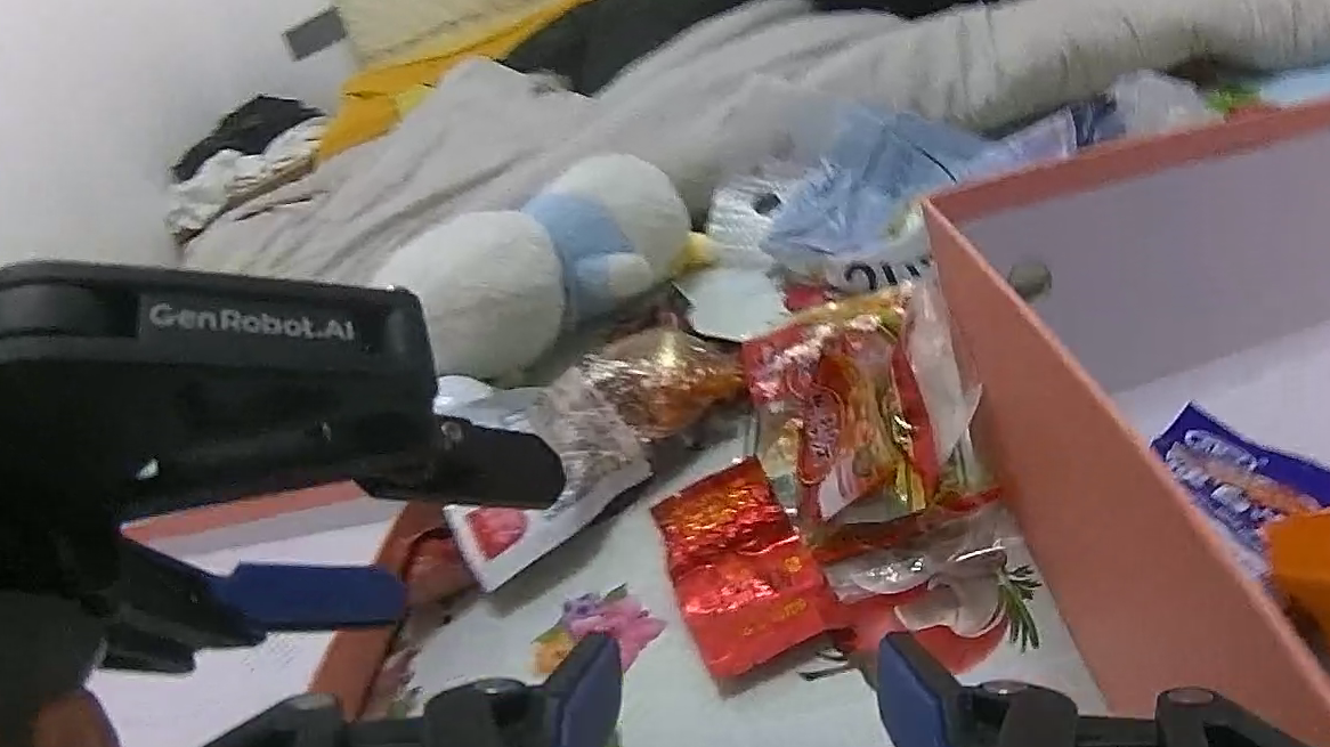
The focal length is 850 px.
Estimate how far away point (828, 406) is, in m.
0.37
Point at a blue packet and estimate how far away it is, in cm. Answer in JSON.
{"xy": [1243, 490], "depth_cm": 26.8}
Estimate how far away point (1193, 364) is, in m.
0.36
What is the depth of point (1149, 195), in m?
0.31
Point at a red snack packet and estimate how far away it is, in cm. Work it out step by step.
Pixel: (748, 584)
Edges: (677, 598), (799, 538)
Apparent span = sqrt((799 - 677)**2 + (598 - 538)**2) = 136 px
Physical span ~ 5.5 cm
Distance from the camera = focal length * physical span / apparent span = 850 * 5.5 / 136 = 34.4 cm
